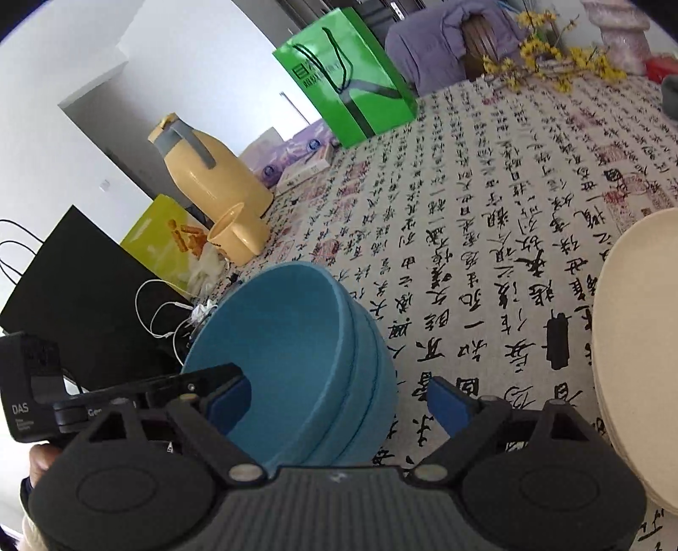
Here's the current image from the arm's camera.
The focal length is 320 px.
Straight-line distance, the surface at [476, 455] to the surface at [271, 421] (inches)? 6.7 inches.
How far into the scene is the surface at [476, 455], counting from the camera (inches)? 2.5 inches.
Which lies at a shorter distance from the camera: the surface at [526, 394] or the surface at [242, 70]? The surface at [526, 394].
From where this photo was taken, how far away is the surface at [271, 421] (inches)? 8.1 inches.
